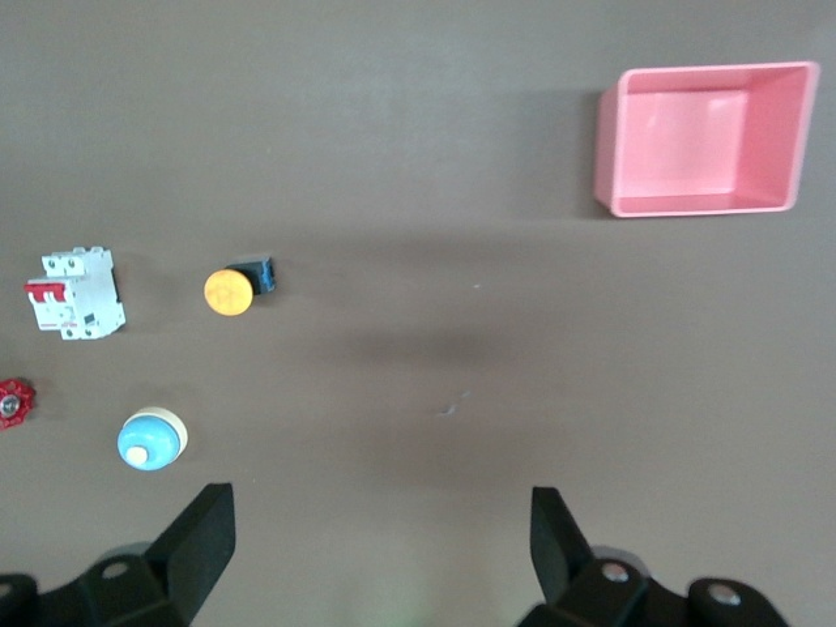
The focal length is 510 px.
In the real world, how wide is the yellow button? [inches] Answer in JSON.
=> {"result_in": 1.6}
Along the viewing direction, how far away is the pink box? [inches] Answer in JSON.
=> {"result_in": 17.8}
